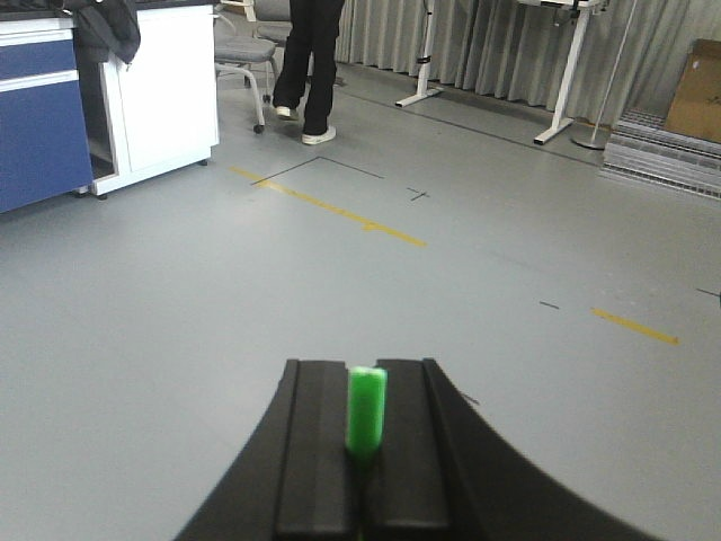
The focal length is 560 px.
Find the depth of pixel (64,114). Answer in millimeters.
2079mm or so.
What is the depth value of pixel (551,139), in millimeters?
3639mm.
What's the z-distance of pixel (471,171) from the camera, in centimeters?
302.2cm.
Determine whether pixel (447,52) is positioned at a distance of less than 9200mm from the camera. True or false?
True.
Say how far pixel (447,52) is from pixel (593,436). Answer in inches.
Estimated: 142.2in.
